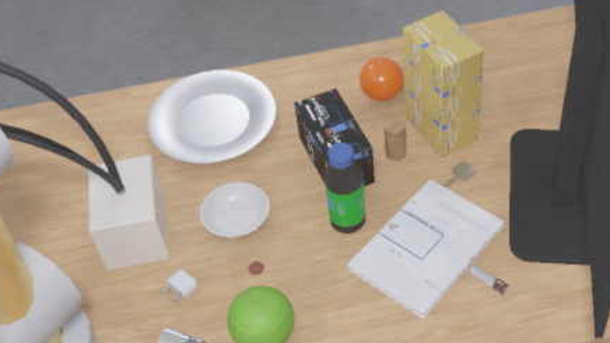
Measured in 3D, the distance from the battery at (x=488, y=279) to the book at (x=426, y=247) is 9 cm.
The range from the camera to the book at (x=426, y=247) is 113 cm.
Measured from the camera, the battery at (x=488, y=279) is 109 cm away.
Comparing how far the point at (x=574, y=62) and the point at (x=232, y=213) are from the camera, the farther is the point at (x=232, y=213).
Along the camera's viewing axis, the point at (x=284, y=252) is 116 cm out.
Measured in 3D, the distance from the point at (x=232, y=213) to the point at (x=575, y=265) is 44 cm.
